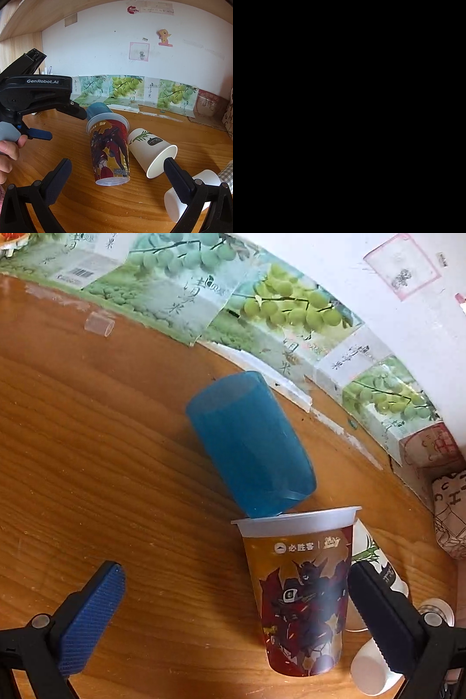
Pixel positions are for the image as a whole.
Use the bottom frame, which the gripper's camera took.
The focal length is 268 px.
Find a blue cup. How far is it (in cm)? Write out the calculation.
Pixel: (248, 444)
Edge pixels: (214, 380), (289, 507)
Size in pixels = √((289 - 214)² + (507 - 380)²) = 147 px
Real size ≈ 10.1 cm
Depth = focal length · real size / size in pixels = 268 · 10.1 / 147 = 18.4 cm
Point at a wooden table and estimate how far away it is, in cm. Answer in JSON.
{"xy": [15, 456], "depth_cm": 13.9}
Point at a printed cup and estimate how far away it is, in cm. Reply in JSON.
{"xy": [300, 593], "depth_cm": 14.4}
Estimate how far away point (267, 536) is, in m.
0.151
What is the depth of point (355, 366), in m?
0.325
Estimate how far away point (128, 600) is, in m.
0.152
